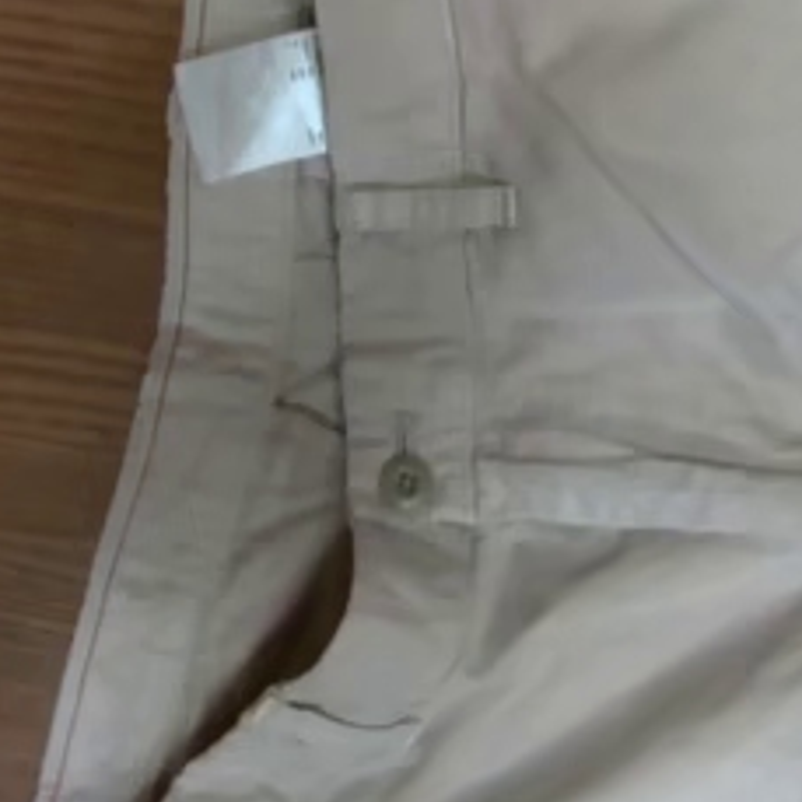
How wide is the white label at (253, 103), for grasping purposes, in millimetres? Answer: about 43 mm
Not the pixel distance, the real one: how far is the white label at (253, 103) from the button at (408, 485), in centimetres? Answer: about 13.0 cm
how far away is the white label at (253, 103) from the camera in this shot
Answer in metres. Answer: about 0.348 m
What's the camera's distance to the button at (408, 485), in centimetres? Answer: about 36.8 cm
